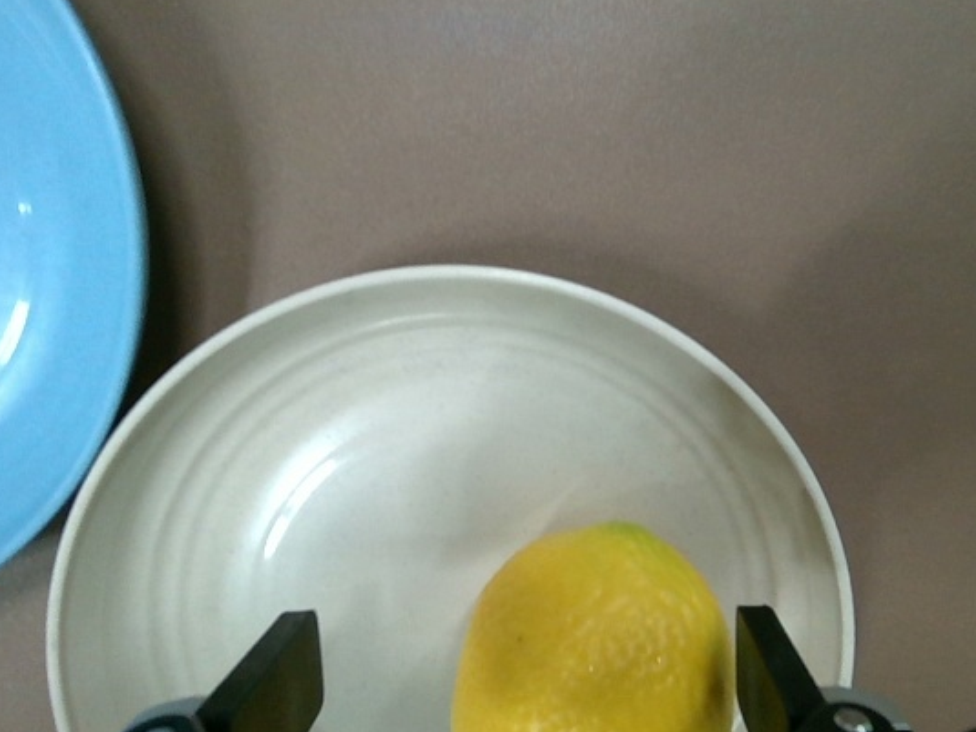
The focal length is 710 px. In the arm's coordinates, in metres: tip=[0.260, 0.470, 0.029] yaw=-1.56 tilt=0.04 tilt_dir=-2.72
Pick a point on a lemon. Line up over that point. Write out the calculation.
Lemon: at (595, 685)
Where the gripper would land: (531, 617)
Gap right in the image ≈ 0.014 m
Gap up in the image ≈ -0.001 m
Image right, in the arm's axes = (cos(yaw), sin(yaw)) = (cos(-1.56), sin(-1.56)) = (0.011, -1.000)
Image up, in the arm's axes = (-sin(yaw), cos(yaw)) = (1.000, 0.011)
Move = gap right × image right + gap up × image up = 0.014 × (0.011, -1.000) + (-0.001) × (1.000, 0.011) = (-0.001, -0.014) m
Goal = tip + move = (0.260, 0.470) + (-0.001, -0.014) = (0.259, 0.456) m
Length of the move = √((-0.001)² + (-0.014)²) = 0.014 m
Lined up to begin with (within 0.02 m)? 0.014 < 0.02, so yes
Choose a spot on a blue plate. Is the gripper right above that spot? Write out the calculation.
Blue plate: at (68, 240)
Where the gripper would land: (531, 617)
Gap right in the image ≈ -0.105 m
Gap up in the image ≈ 0.088 m
Image right, in the arm's axes = (cos(yaw), sin(yaw)) = (cos(-1.56), sin(-1.56)) = (0.011, -1.000)
Image up, in the arm's axes = (-sin(yaw), cos(yaw)) = (1.000, 0.011)
Move = gap right × image right + gap up × image up = -0.105 × (0.011, -1.000) + 0.088 × (1.000, 0.011) = (0.087, 0.106) m
Goal = tip + move = (0.260, 0.470) + (0.087, 0.106) = (0.347, 0.576) m
Length of the move = √(0.087² + 0.106²) = 0.137 m
Lined up (within 0.02 m)? 0.137 ≥ 0.02, so no
